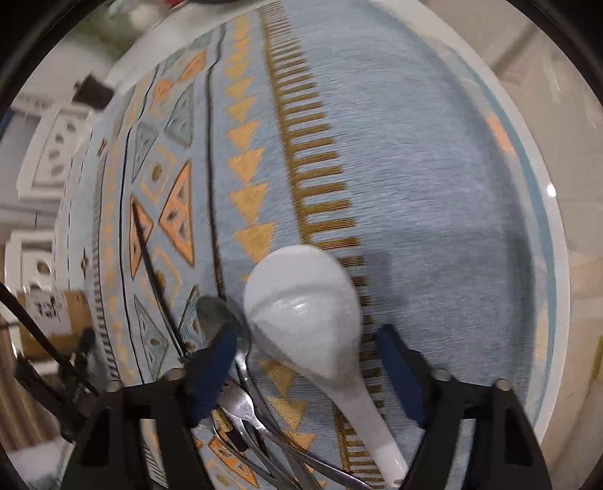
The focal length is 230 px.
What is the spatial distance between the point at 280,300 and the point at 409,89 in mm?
156

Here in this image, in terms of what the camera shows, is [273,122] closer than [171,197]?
Yes

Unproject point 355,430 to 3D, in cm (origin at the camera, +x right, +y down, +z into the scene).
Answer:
(3.2, 10.0, 11.4)

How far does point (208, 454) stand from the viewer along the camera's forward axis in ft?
0.490

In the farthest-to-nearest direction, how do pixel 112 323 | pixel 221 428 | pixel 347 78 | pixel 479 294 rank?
pixel 112 323 > pixel 221 428 > pixel 347 78 > pixel 479 294

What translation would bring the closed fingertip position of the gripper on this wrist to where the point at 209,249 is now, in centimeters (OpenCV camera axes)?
(-6.3, -4.8, 1.6)

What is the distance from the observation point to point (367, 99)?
11.4 centimetres

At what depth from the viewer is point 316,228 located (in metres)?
0.123

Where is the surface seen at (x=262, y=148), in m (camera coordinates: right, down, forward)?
(-0.026, -0.077, 0.135)

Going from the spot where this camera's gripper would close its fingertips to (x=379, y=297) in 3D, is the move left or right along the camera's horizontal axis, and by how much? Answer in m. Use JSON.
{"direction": "right", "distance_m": 0.038}

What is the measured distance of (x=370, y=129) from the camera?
0.373 feet

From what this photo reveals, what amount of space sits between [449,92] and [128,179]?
29.9 cm

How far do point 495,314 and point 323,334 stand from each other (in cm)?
9.6

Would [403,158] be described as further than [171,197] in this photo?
No

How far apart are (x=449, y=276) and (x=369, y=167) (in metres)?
0.072

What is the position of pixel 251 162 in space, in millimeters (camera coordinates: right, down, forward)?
(-33, -68, 137)

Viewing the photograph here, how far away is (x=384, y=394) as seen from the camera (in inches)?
4.31

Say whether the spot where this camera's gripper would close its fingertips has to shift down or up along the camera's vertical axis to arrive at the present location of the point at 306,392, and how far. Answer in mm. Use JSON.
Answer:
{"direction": "down", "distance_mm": 38}

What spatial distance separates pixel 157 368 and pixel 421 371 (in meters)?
0.203

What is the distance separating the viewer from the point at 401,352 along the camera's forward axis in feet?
0.274

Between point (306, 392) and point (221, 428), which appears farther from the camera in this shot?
point (221, 428)

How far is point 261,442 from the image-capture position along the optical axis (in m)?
0.133

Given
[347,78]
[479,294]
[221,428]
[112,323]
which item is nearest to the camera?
[479,294]

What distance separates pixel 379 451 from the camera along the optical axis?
0.332ft

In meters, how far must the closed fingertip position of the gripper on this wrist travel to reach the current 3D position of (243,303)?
0.039

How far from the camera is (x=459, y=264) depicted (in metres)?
0.099

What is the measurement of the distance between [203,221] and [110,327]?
18.8cm
